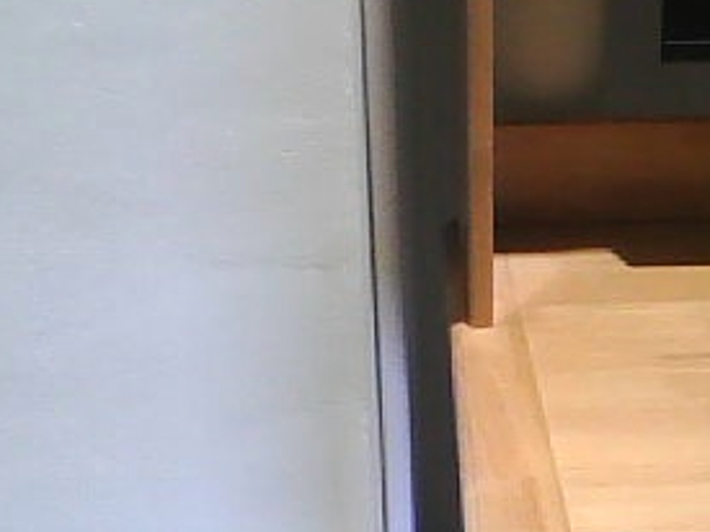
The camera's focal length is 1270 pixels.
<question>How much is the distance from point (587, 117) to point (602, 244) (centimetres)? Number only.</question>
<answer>12.9</answer>
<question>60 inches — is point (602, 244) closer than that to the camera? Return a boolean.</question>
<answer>true</answer>
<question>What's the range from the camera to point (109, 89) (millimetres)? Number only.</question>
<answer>760</answer>
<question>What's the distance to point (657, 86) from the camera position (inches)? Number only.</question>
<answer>40.0</answer>
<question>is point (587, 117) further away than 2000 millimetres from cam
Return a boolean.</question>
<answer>false</answer>
